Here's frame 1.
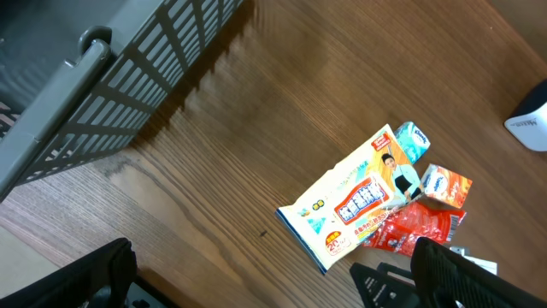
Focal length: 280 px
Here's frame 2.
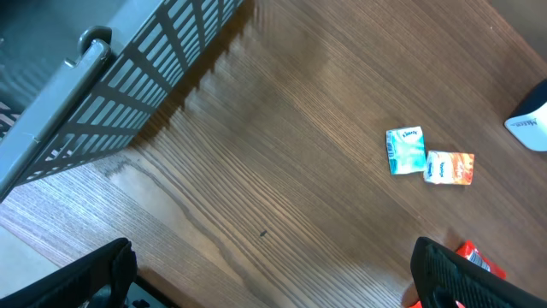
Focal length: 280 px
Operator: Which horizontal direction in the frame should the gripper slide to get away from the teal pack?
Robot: left
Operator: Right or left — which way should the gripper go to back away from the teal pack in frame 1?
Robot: left
